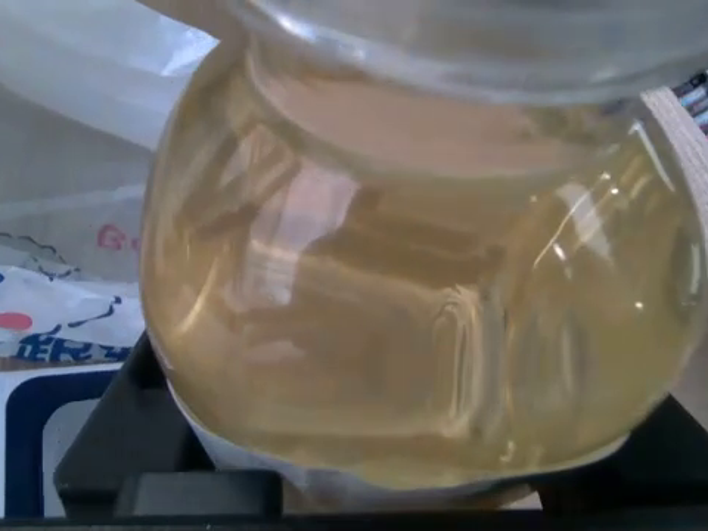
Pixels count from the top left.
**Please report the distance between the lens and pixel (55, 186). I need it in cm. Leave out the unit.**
29.0

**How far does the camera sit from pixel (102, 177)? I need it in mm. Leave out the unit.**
312

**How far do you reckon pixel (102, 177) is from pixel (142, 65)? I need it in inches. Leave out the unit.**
3.2

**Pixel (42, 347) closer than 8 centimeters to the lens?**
Nope.

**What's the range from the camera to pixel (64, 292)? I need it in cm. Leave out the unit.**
19.4

